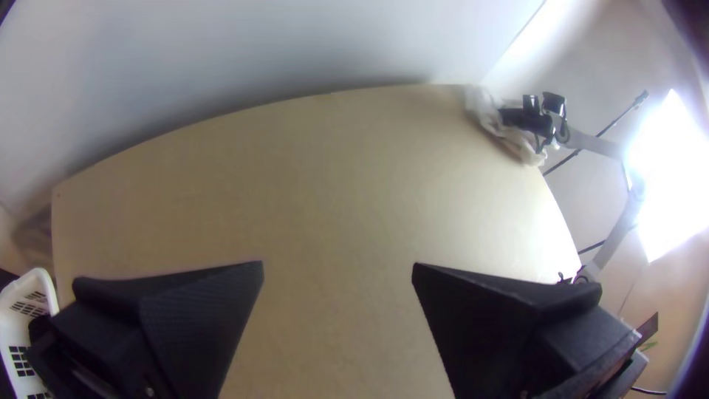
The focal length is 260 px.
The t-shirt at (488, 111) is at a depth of 59.1 centimeters.
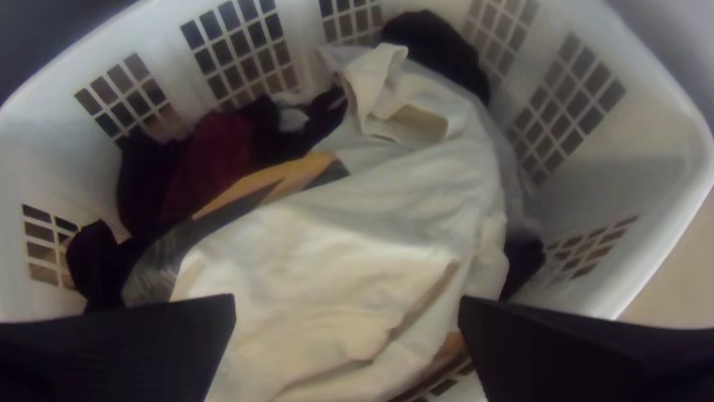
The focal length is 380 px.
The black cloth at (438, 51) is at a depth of 40.6 centimeters.
